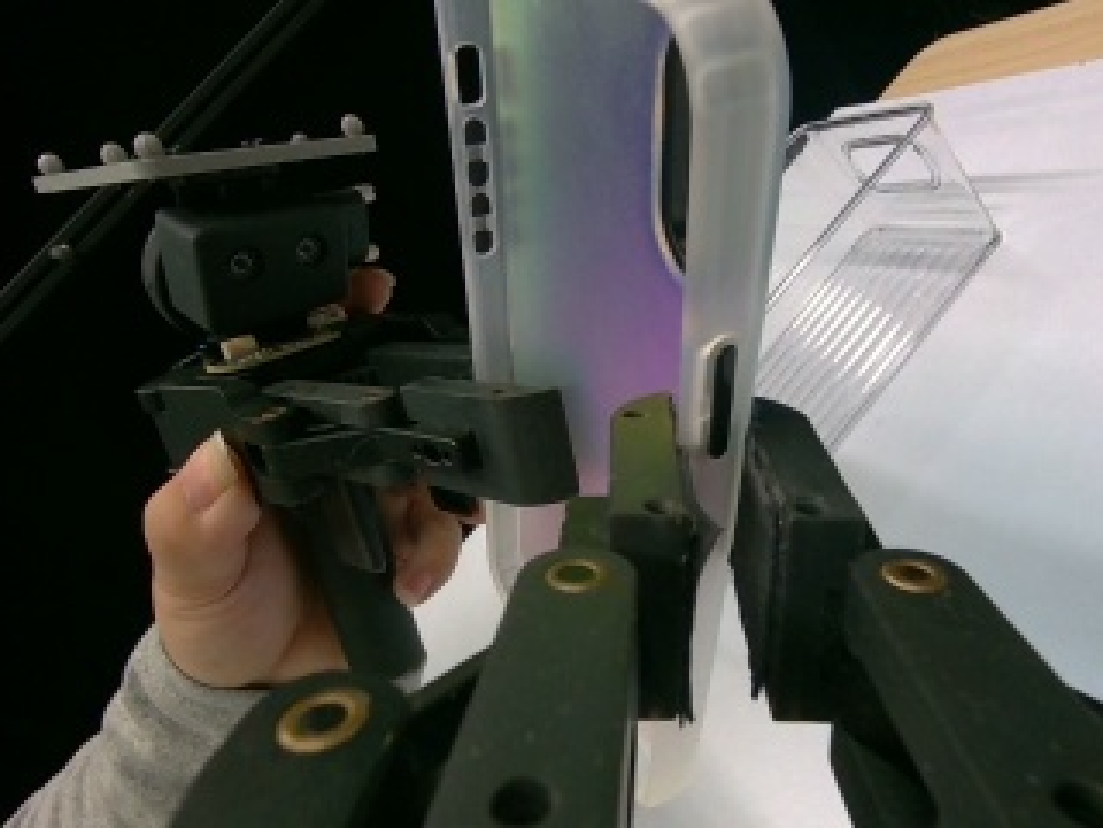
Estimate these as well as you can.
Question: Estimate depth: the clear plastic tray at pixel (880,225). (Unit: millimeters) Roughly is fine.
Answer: 416 mm or so.

